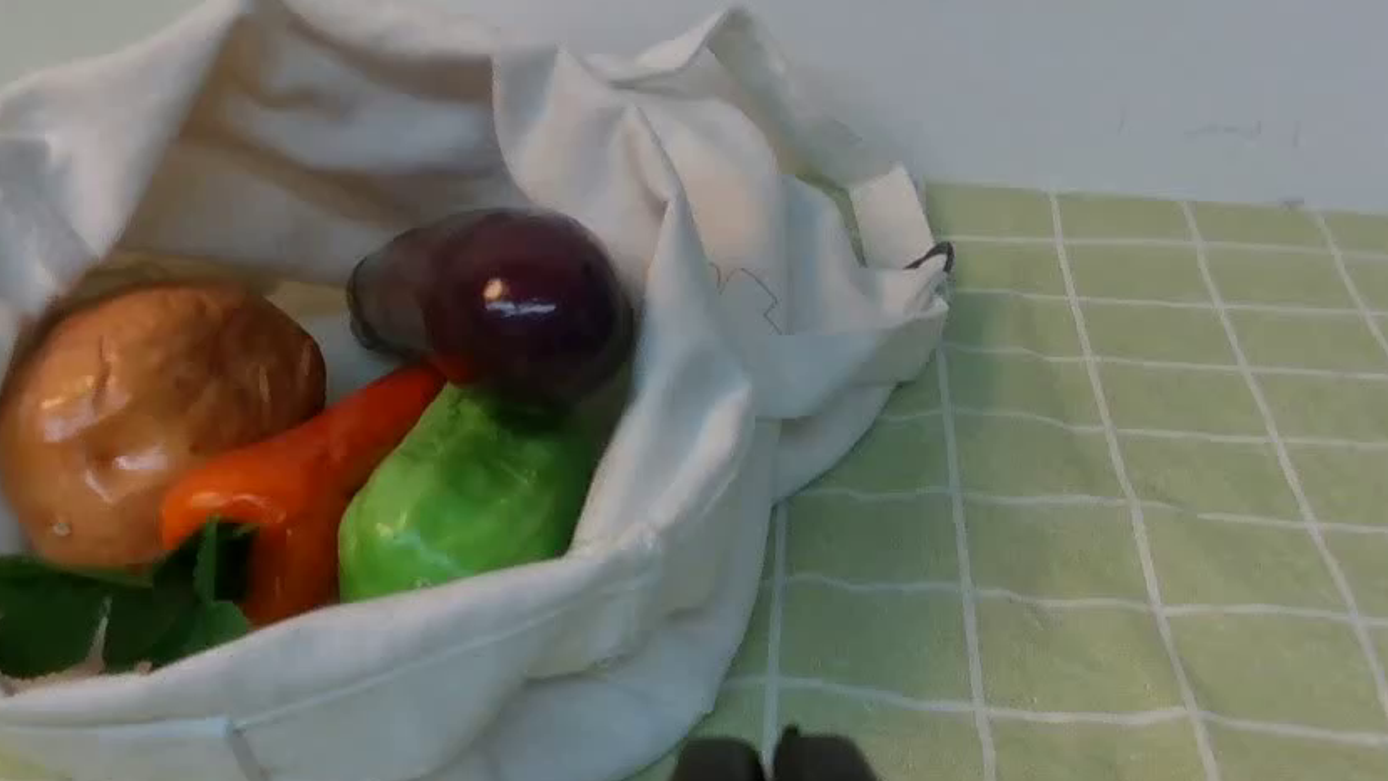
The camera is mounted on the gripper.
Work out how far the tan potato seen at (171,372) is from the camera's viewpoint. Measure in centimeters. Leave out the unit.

33.6

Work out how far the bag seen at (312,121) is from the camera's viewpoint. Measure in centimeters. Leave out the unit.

35.6

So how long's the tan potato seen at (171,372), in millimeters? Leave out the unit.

80

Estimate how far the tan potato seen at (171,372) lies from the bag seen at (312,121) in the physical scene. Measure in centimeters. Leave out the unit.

6.8

